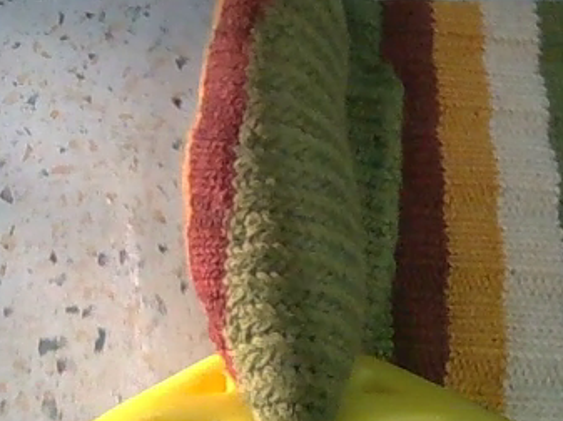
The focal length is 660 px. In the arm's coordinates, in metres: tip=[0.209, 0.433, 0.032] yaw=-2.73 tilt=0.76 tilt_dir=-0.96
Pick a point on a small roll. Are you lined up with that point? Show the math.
Small roll: at (281, 194)
Where the gripper would land if lowered straight down: (323, 382)
Error right in the image ≈ 0.003 m
Error up in the image ≈ 0.024 m
Image right, in the arm's axes = (cos(yaw), sin(yaw)) = (cos(-2.73), sin(-2.73)) = (-0.916, -0.400)
Image up, in the arm's axes = (-sin(yaw), cos(yaw)) = (0.400, -0.916)
Move = error right · image right + error up · image up = 0.003 · (-0.916, -0.400) + 0.024 · (0.400, -0.916) = (0.007, -0.023) m
Goal = tip + move = (0.209, 0.433) + (0.007, -0.023) = (0.216, 0.410) m
Length of the move = √(0.007² + (-0.023)²) = 0.024 m
Lined up (within 0.02 m)? 0.024 ≥ 0.02, so no
